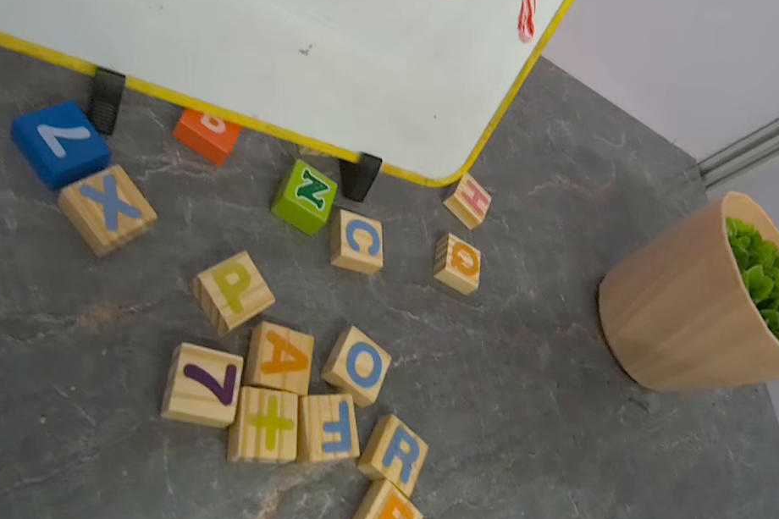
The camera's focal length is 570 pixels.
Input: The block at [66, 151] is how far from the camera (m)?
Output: I'd say 0.259 m.
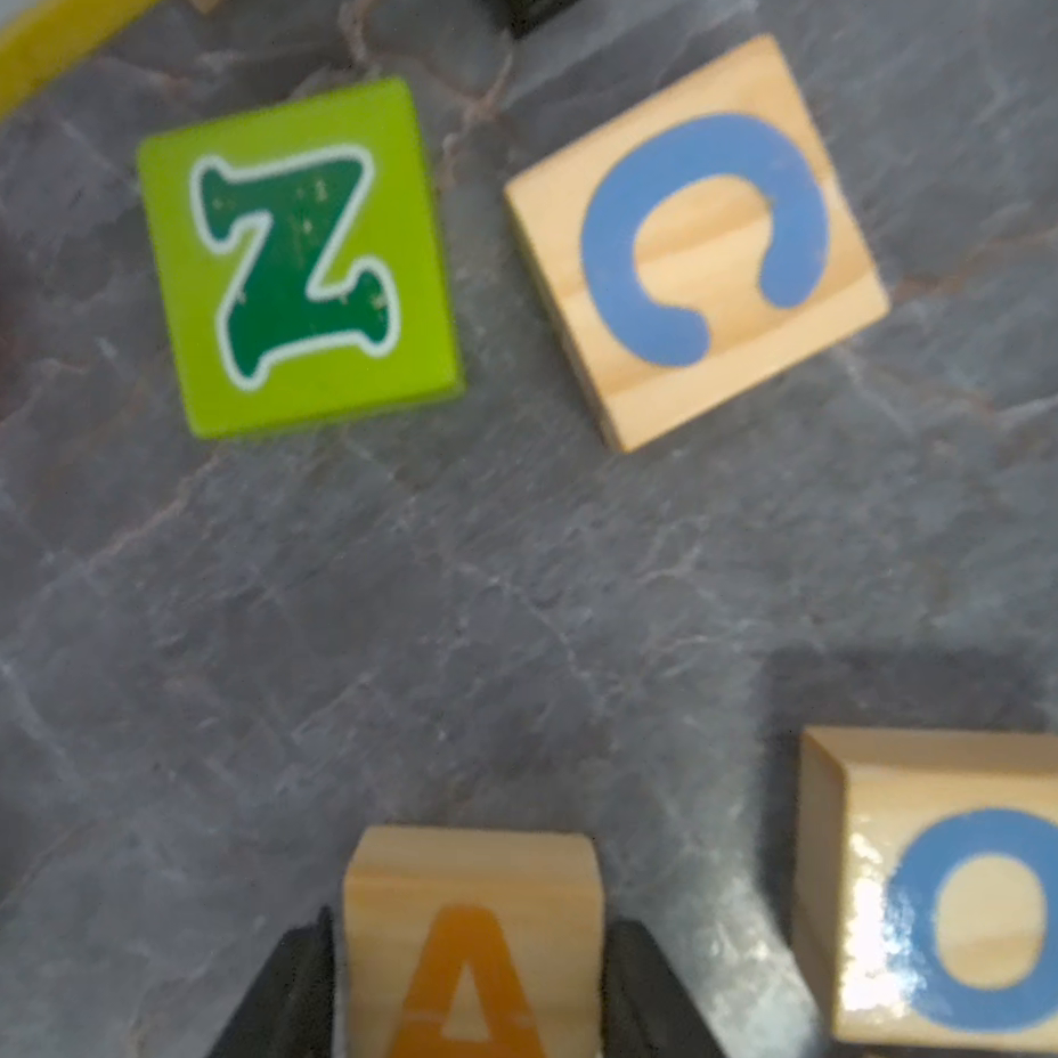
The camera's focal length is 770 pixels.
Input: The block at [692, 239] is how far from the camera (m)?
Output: I'd say 0.079 m.
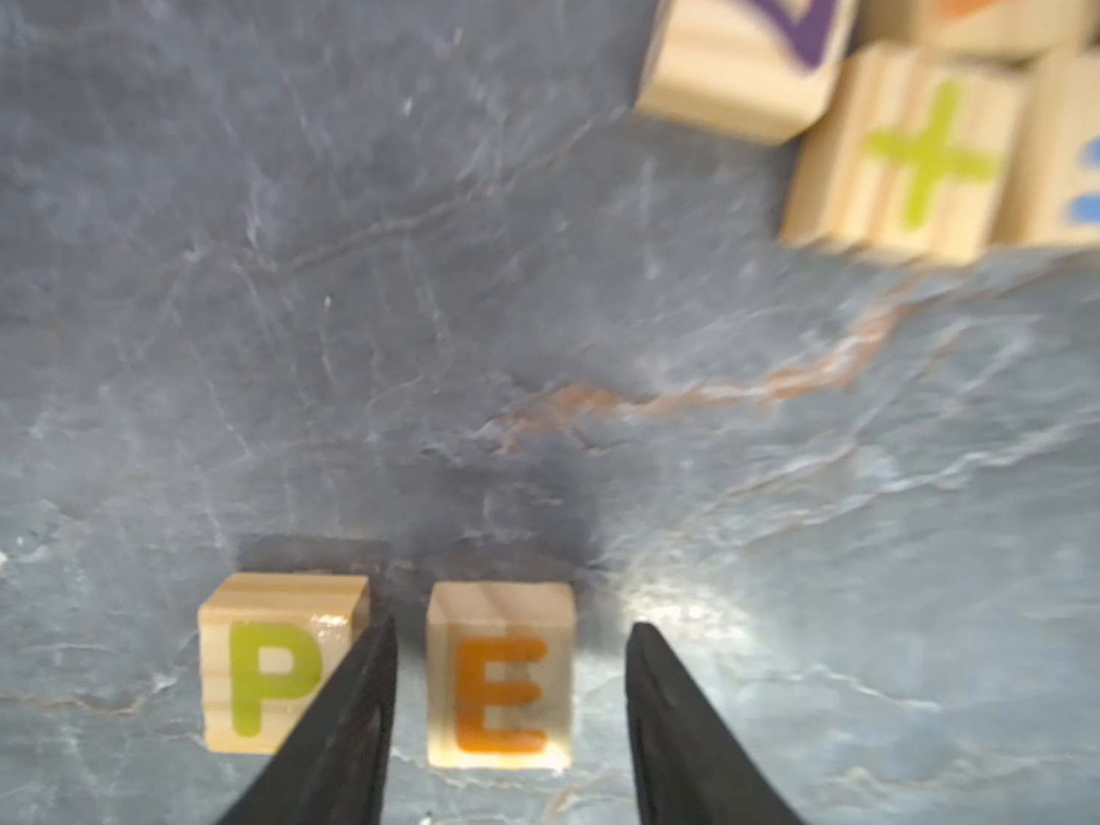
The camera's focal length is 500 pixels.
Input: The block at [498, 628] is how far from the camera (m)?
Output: I'd say 0.097 m.
